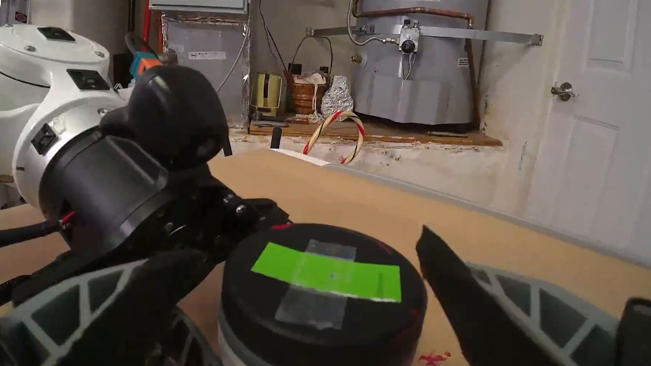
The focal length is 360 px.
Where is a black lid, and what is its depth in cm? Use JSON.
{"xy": [376, 336], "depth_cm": 9.1}
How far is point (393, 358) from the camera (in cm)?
9.5
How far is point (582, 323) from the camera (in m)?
0.063
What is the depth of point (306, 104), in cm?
169.7
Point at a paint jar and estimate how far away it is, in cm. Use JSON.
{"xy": [321, 316], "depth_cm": 9.6}
